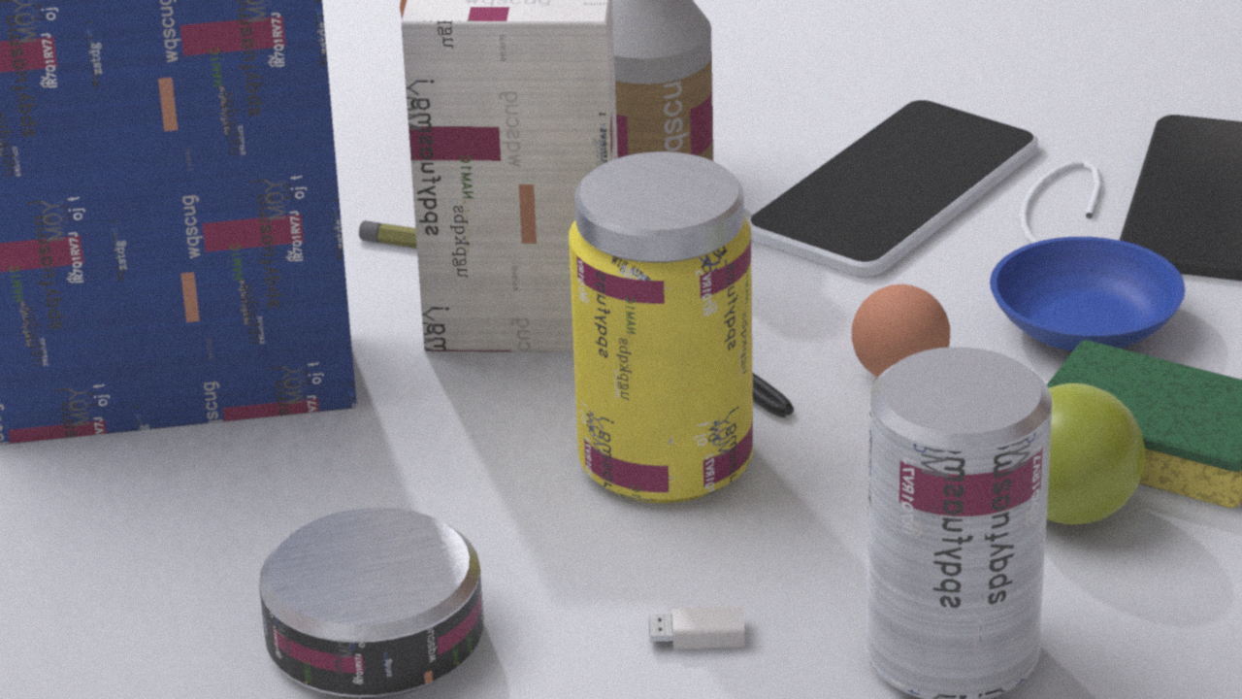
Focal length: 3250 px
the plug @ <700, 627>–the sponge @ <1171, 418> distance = 0.7 feet.
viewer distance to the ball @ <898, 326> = 4.5 feet.
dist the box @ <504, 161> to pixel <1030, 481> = 1.0 feet.
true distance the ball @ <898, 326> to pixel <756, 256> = 0.5 feet.
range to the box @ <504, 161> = 4.6 feet.
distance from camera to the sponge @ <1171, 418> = 4.4 feet.
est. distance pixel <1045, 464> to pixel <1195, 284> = 1.0 feet.
